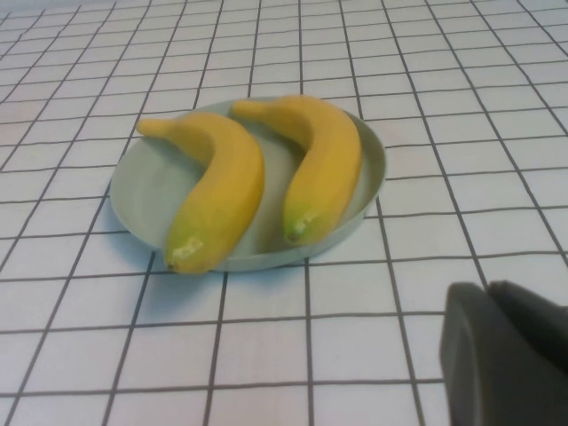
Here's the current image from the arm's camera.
Input: Estimate, in the real 3D scene, the distance from the spot at pixel (269, 330) to the spot at pixel (375, 91).
(1) 45.2 cm (2) 27.9 cm (3) 17.2 cm (4) 10.6 cm
Output: (2)
Input: How far is the spot at pixel (316, 162) from the spot at pixel (315, 318)?
(1) 15.4 cm (2) 9.5 cm (3) 5.8 cm (4) 3.6 cm
Output: (2)
Input: depth from camera for the spot at pixel (99, 51)
(1) 123.4 cm (2) 62.1 cm
Output: (2)
Input: Of the two, the spot at pixel (375, 91) and the spot at pixel (269, 330), which one is farther back?
(1) the spot at pixel (375, 91) (2) the spot at pixel (269, 330)
Output: (1)
Input: How far from the camera would you say the spot at pixel (316, 162) is?
(1) 55.4 cm (2) 19.6 cm (3) 32.9 cm
Output: (3)
